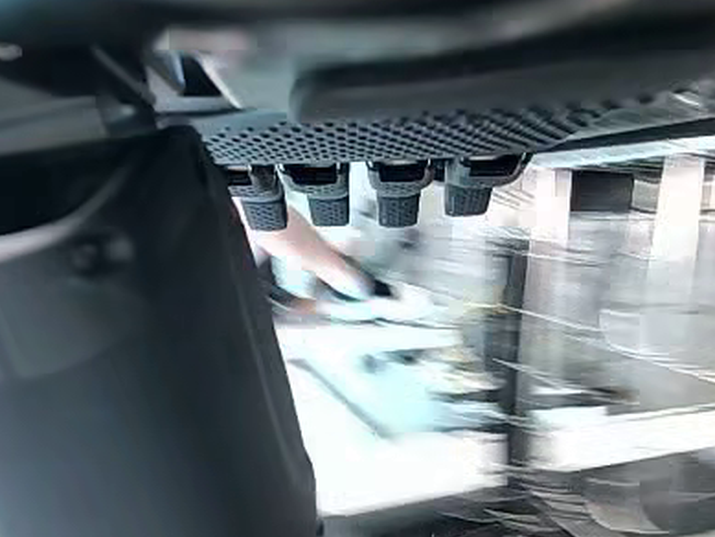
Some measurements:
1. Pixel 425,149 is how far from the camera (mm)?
91 millimeters
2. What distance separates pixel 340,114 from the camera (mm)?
63 millimeters
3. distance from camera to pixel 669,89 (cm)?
6.6 centimeters
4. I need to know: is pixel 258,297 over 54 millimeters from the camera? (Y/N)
Y
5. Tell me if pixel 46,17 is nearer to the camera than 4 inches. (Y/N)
Y
